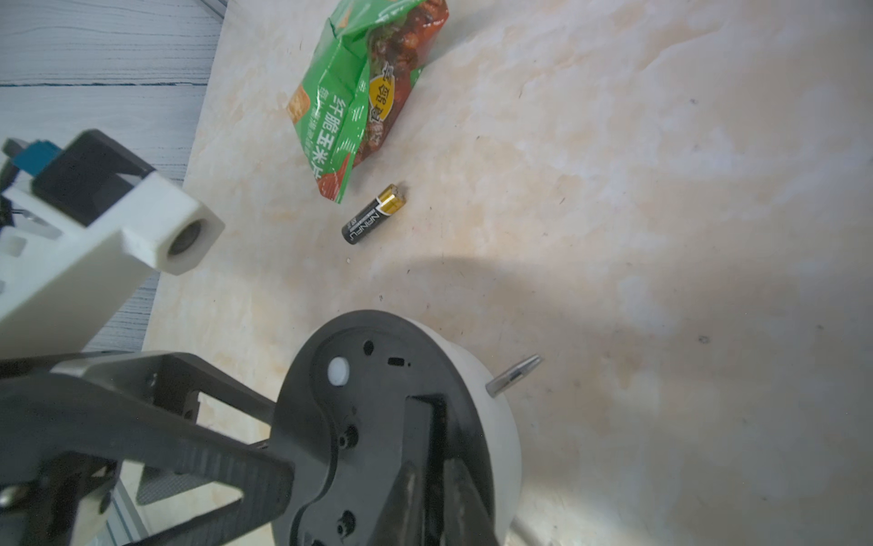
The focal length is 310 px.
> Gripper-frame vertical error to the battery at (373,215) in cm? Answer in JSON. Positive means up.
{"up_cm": 4.0}
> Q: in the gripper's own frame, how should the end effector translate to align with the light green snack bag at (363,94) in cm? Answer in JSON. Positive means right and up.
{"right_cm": -4.1, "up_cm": 10.3}
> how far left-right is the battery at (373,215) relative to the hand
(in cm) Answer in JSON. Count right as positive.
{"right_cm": -4.0}
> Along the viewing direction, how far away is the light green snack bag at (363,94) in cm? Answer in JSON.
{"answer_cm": 17.2}
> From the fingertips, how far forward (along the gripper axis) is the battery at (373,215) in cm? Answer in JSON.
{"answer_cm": 13.4}
